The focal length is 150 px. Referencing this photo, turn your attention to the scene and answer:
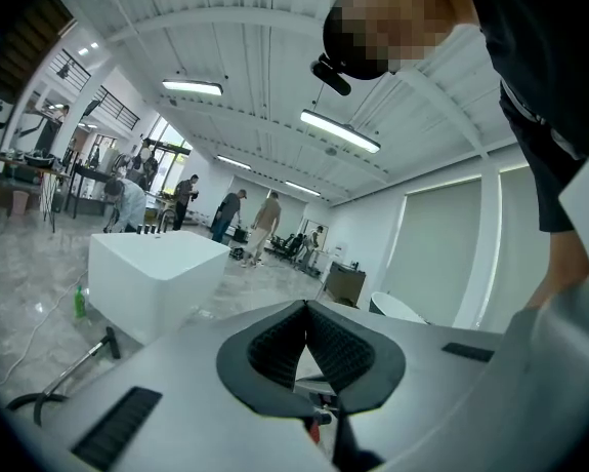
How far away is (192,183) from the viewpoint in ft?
11.514

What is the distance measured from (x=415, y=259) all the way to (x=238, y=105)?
4.079 m

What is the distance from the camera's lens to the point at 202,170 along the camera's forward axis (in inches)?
190.29

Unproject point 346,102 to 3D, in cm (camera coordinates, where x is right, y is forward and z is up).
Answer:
(66.9, 155.7, 175.5)

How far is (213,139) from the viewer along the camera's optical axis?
12.523 feet

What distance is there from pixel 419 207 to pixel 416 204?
0.364ft

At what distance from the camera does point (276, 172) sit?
448.0 cm

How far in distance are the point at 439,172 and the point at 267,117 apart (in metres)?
3.165

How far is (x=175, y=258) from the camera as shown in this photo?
1099mm

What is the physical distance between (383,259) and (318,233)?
244.3 centimetres

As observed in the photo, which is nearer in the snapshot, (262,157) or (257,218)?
(257,218)

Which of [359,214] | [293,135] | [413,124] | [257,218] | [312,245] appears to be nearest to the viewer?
[413,124]

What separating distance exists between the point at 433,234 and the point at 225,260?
3.090m

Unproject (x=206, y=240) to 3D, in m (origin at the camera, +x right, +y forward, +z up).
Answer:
(-1.238, 2.036, -0.074)

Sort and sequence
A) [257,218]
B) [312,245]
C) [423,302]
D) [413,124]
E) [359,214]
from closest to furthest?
1. [413,124]
2. [423,302]
3. [257,218]
4. [359,214]
5. [312,245]

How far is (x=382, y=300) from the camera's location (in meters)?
1.859

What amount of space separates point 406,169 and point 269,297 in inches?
131.54

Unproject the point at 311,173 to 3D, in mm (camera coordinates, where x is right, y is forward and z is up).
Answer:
(504, 4330, 1832)

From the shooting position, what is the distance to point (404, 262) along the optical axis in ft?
7.581

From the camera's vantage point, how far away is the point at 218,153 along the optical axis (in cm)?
420.4

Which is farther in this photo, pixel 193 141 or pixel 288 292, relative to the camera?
pixel 193 141

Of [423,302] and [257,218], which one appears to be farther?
[257,218]

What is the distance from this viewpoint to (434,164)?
170.7 cm
